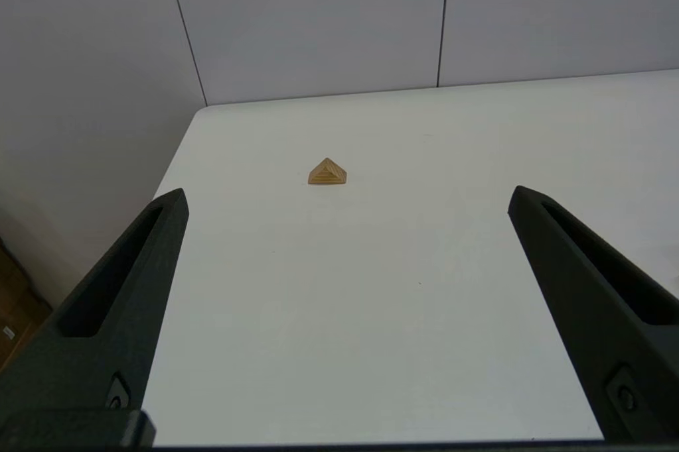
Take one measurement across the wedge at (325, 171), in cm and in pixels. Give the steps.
Physical size: about 4.3 cm
Endpoints: (311, 171), (345, 171)
Size in the image = 345 - 311 = 34 px
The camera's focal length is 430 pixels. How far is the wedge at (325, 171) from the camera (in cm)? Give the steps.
Distance = focal length * physical size / size in the image = 430 * 4.3 / 34 = 54.4 cm
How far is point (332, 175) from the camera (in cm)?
53.6
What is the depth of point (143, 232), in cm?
9.8
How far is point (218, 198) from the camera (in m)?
0.53
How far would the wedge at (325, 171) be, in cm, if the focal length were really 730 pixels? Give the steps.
Distance = focal length * physical size / size in the image = 730 * 4.3 / 34 = 92.3 cm
